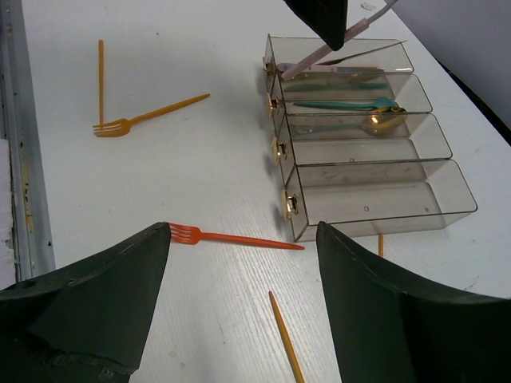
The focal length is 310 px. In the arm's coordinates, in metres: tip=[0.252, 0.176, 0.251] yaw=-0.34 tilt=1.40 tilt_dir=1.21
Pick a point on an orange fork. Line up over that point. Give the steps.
Orange fork: at (184, 234)
Spot straight below the gripper: (223, 310)
Offset right in the picture: about -0.053 m
Offset up in the picture: about 0.086 m
Picture right, in the arm's axes = (cos(yaw), sin(yaw)) = (cos(-0.34), sin(-0.34)) = (0.943, -0.333)
Picture up, in the arm's axes = (-sin(yaw), cos(yaw)) = (0.333, 0.943)
Move = offset right * picture right + offset up * picture up = -0.053 * (0.943, -0.333) + 0.086 * (0.333, 0.943) = (-0.021, 0.099) m
Target = tip + move = (0.252, 0.176) + (-0.021, 0.099) = (0.231, 0.275) m
Length of the move = sqrt((-0.021)^2 + 0.099^2) = 0.101 m
Already lined up (within 0.02 m)? 0.101 >= 0.02, so no
